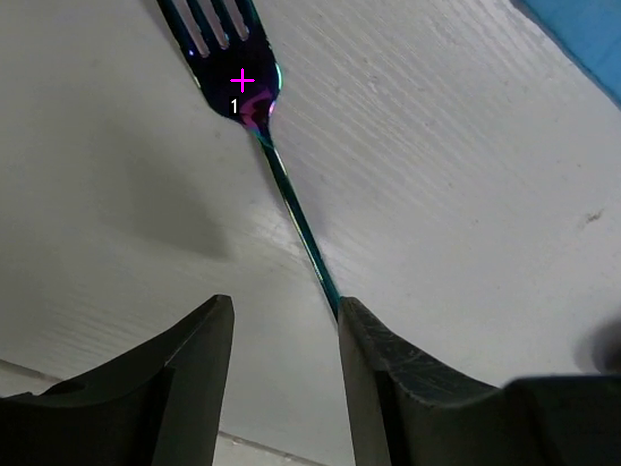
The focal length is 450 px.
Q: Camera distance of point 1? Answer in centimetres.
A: About 13.0 centimetres.
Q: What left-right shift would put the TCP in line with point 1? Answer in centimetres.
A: Left: 1.1 centimetres.
